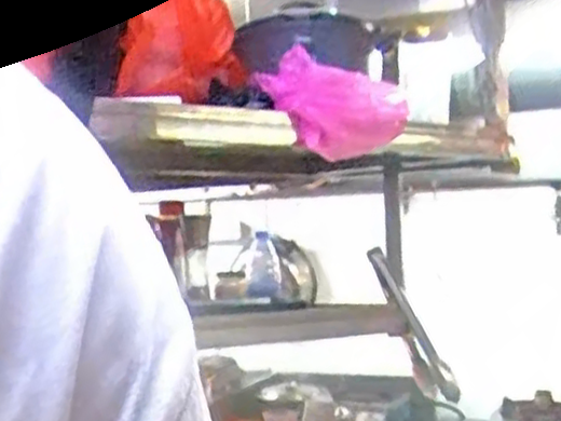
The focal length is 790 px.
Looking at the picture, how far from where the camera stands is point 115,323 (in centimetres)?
22.8

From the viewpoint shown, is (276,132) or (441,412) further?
(441,412)

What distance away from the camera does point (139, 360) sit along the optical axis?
23.1 cm

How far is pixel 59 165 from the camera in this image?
0.756ft

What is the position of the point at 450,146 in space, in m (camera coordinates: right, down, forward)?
(0.284, -0.107, 1.323)

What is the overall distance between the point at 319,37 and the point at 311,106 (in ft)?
0.424

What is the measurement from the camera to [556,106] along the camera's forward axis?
258.7cm

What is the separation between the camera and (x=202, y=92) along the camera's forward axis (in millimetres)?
1074

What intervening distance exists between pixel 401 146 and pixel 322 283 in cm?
144.9

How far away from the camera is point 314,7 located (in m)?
1.231

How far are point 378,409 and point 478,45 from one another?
146.7 cm

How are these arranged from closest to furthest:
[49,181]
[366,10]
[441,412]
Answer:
[49,181] → [366,10] → [441,412]

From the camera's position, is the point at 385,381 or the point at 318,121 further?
the point at 385,381

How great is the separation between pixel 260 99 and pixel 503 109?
16.71 inches

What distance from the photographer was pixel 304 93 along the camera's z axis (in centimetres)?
112.7

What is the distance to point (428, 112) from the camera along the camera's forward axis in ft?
4.264

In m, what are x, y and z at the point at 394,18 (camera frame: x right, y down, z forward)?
(0.181, -0.305, 1.260)

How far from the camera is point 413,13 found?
4.121 feet

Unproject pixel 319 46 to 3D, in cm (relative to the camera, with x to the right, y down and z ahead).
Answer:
(5.8, -24.3, 117.4)

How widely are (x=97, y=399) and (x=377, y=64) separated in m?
1.128

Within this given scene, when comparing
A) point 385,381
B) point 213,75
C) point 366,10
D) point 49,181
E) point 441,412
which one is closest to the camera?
point 49,181

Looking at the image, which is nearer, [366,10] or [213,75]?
[213,75]

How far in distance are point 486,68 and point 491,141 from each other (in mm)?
126
